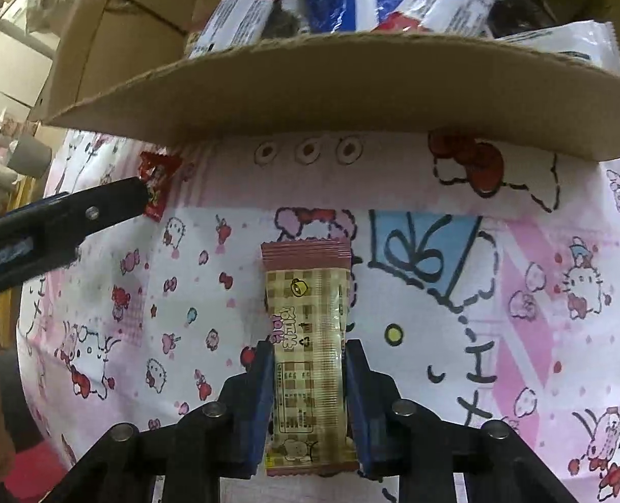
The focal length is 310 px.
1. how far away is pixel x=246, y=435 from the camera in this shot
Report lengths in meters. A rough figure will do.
Roughly 0.07 m.
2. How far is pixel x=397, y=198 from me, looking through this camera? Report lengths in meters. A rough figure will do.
Maybe 0.14 m.
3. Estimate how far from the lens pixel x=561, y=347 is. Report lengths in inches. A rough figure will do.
Roughly 4 in.
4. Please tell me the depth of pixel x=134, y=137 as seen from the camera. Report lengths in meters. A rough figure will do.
It's 0.16 m away.
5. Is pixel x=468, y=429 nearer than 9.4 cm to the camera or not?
Yes.
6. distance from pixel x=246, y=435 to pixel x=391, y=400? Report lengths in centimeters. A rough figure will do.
About 4 cm, straight-line.
